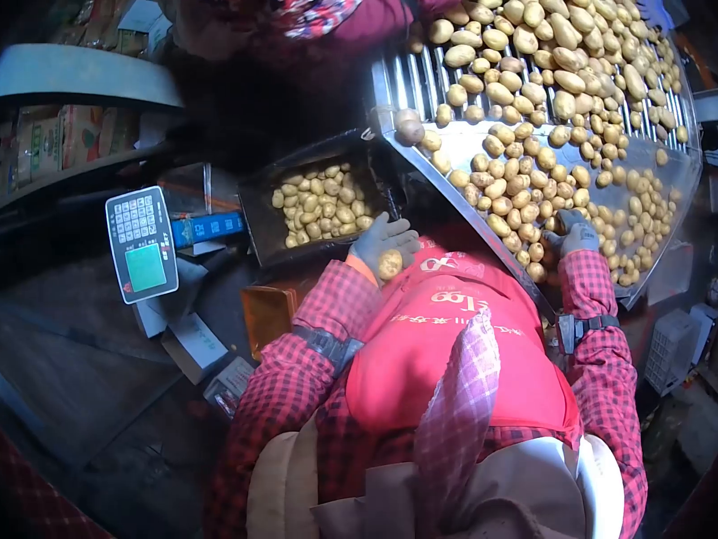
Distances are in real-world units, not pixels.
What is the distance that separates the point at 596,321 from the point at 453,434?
0.41 m

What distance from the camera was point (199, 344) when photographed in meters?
1.71

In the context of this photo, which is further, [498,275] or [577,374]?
[498,275]

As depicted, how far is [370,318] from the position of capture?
45.3 centimetres

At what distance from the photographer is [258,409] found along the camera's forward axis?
0.26 m

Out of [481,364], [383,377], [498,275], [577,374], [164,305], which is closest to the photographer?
[481,364]

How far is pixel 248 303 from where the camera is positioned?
905 mm

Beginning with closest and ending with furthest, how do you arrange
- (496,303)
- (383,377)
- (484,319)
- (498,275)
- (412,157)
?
(484,319) < (383,377) < (496,303) < (412,157) < (498,275)

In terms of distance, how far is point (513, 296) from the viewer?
47.3 cm

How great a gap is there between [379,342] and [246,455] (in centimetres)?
18.9

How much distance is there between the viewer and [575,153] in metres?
0.42

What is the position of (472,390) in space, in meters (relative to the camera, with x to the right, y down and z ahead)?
(0.057, 0.061, 0.120)

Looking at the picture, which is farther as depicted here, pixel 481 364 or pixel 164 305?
pixel 164 305

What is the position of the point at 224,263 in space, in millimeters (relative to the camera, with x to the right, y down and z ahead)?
(-888, -35, 1670)

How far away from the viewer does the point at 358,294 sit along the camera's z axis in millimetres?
433

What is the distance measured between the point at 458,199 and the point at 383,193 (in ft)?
0.69

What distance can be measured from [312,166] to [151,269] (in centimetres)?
52.5

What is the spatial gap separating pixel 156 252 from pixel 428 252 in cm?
62.0

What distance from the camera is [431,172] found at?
471 millimetres

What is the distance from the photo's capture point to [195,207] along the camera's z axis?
43.17 inches

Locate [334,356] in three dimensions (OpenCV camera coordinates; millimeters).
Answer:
(-37, 134, 412)

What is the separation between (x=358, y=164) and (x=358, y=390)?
0.70 metres
